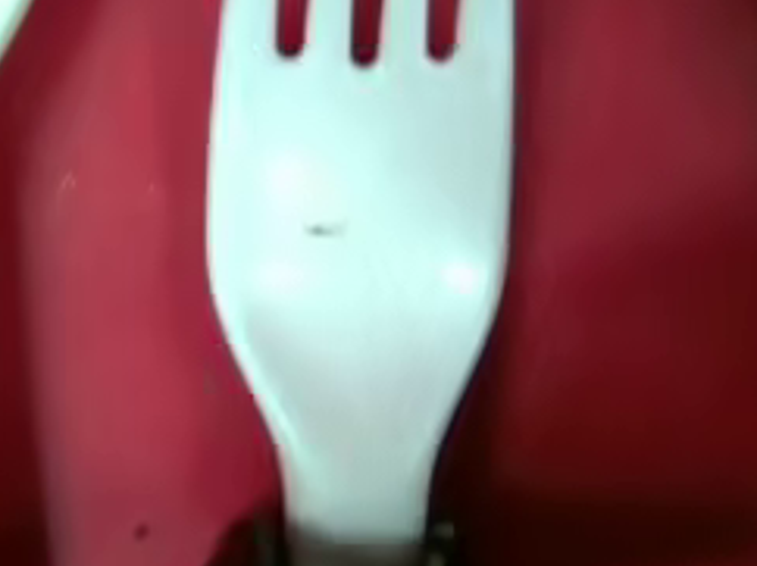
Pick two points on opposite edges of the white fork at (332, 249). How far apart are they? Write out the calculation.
Physical size ≈ 2.5 cm
Opposite edges: (206, 244), (506, 258)
Apparent size = √((506 − 206)² + (258 − 244)²) = 300 px
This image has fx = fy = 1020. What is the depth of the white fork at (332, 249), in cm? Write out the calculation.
Distance = focal length × physical size ÷ apparent size = 1020 × 2.5 ÷ 300 = 8.5 cm
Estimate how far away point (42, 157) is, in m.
0.087
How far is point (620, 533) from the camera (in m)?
0.099
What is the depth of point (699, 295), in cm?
9.4
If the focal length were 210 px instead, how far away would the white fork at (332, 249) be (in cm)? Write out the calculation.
Distance = focal length × physical size ÷ apparent size = 210 × 2.5 ÷ 300 = 1.8 cm
